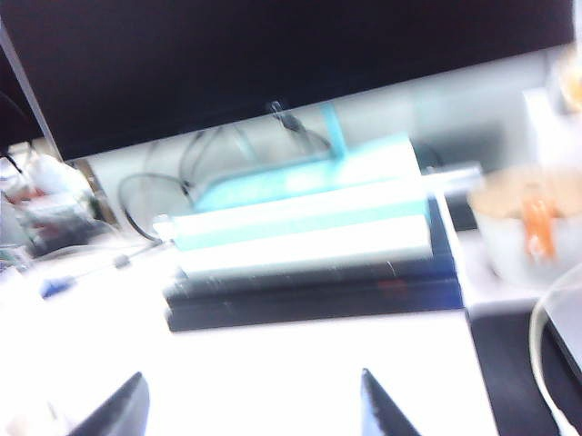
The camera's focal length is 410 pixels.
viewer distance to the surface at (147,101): 0.43 m
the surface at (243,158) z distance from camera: 0.60 m
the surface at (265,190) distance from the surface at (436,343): 0.25 m
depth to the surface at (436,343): 0.34 m
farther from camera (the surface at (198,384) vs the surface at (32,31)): the surface at (32,31)
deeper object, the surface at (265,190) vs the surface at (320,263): the surface at (265,190)
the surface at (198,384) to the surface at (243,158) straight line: 0.33 m
